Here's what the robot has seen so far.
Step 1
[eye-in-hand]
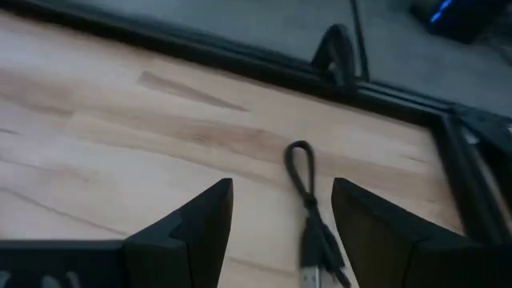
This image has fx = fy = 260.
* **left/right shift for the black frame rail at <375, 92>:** Right 116mm
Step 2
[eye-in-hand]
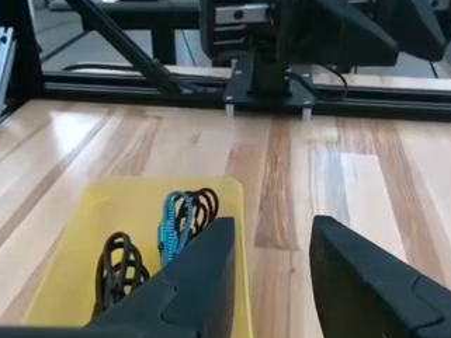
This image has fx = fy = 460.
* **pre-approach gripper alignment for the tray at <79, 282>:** Left 118mm and down 138mm
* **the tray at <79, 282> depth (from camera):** 321mm
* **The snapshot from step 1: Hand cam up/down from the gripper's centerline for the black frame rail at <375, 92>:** Up
